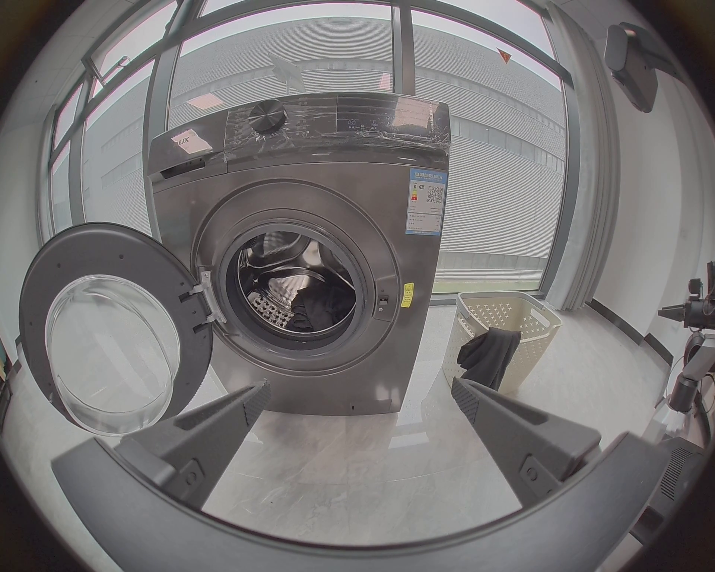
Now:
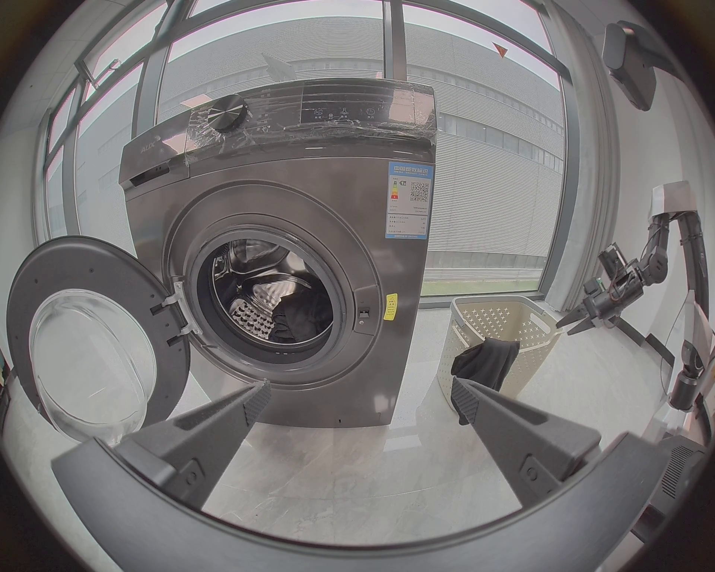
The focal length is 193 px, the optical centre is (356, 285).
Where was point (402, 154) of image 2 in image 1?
[422, 162]
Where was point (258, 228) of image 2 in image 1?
[292, 222]
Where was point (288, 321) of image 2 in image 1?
[307, 311]
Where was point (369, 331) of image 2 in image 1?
[387, 318]
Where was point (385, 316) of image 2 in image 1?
[402, 303]
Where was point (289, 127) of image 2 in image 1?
[327, 134]
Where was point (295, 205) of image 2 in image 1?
[327, 202]
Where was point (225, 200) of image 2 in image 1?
[261, 195]
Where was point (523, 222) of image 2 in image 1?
[524, 223]
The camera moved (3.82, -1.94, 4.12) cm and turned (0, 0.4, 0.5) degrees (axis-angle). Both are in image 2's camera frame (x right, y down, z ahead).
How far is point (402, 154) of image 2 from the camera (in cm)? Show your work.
Match in image 1: (422, 162)
Lens distortion: too large to triangulate
Depth ≈ 23.0 cm
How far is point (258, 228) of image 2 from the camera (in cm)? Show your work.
Match in image 1: (292, 222)
Lens distortion: too large to triangulate
Depth ≈ 27.3 cm
